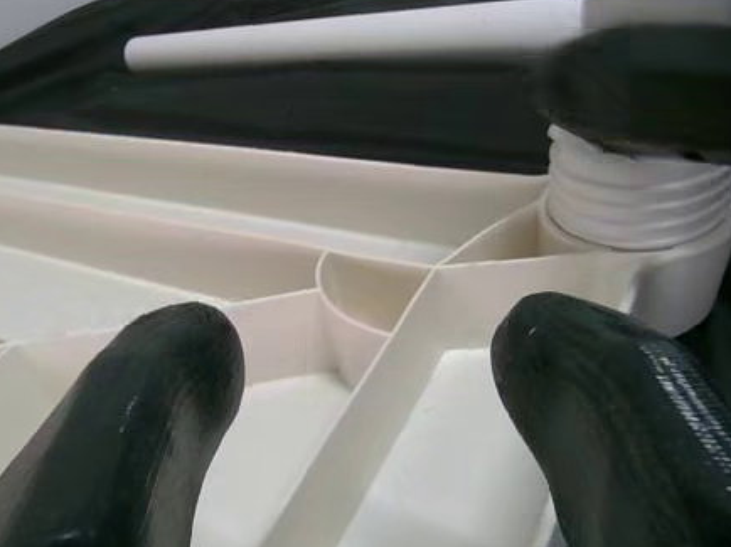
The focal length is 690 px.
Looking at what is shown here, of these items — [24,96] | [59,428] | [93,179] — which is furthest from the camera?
[24,96]

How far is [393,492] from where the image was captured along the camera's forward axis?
0.15m

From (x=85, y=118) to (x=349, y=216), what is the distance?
9.41 inches

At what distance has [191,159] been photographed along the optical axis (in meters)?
0.28

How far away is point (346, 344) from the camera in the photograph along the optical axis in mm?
192

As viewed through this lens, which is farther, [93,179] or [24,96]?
[24,96]

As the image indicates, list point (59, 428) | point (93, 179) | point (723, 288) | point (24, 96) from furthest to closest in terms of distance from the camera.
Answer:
1. point (24, 96)
2. point (93, 179)
3. point (723, 288)
4. point (59, 428)

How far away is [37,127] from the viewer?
409 millimetres

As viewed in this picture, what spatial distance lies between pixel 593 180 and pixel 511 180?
0.121 feet

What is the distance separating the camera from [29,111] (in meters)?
0.42

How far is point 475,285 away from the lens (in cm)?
19.6

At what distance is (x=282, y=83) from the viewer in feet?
1.38

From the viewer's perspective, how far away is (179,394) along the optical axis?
0.07m

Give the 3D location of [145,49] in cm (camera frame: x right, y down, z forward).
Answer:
(-15.1, -15.4, 46.3)

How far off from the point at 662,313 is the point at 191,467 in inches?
6.40

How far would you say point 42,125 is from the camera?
1.339 ft

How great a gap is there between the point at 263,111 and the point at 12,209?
15.3 centimetres

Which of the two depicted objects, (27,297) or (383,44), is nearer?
(27,297)

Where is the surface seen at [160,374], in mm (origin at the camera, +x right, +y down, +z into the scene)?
(-23, 11, 74)

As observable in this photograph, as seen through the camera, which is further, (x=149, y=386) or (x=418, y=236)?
(x=418, y=236)

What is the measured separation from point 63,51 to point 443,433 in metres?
0.45

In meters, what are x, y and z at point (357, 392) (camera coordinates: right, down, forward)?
(-0.002, 0.028, 0.158)

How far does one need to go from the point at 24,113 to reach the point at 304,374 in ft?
1.08
